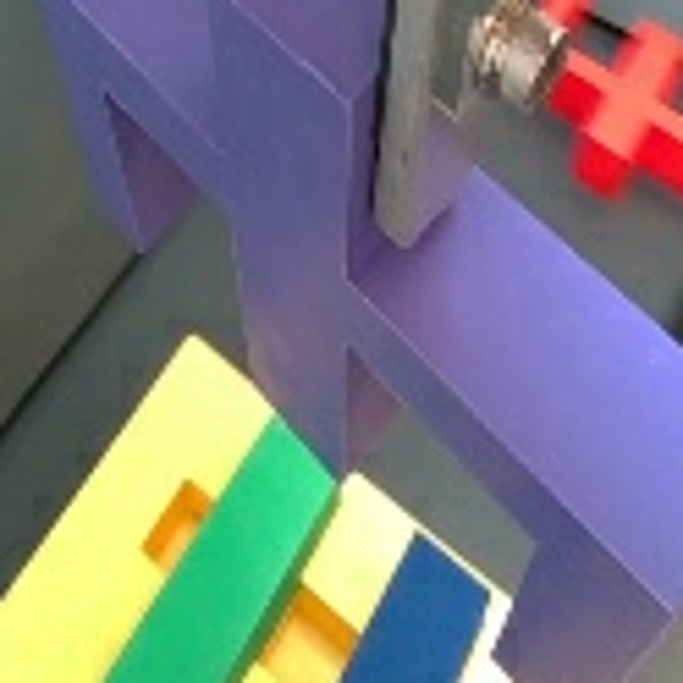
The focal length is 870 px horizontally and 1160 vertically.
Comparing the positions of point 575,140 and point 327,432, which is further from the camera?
point 575,140

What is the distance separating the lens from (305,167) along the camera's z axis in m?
0.148

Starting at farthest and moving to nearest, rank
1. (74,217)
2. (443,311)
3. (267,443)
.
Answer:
(74,217), (267,443), (443,311)

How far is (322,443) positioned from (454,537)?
0.247 meters

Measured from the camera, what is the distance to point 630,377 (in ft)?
0.500

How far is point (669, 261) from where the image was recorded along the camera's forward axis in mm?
537

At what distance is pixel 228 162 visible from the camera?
16.9cm

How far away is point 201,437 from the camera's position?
1.316 ft

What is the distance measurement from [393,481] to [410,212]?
0.327 metres

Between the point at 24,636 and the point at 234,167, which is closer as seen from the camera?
the point at 234,167

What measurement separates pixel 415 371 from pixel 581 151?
0.424 m

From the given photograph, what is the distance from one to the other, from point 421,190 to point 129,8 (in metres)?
0.085

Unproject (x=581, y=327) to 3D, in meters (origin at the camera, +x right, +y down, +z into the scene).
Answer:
(0.042, -0.002, 0.156)

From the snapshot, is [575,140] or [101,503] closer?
[101,503]

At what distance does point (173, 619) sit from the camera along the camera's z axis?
0.337 m

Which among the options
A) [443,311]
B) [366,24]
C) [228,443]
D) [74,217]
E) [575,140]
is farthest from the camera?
[575,140]

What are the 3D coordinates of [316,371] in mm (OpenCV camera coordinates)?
(-6, 5, 194)

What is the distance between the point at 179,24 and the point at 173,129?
0.018 meters

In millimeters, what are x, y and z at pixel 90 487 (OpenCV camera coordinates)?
(-114, 50, 387)

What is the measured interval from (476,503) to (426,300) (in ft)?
1.025

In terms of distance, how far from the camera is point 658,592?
5.44 inches

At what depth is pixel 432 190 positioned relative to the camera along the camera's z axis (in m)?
0.144

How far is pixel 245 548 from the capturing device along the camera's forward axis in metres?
0.352
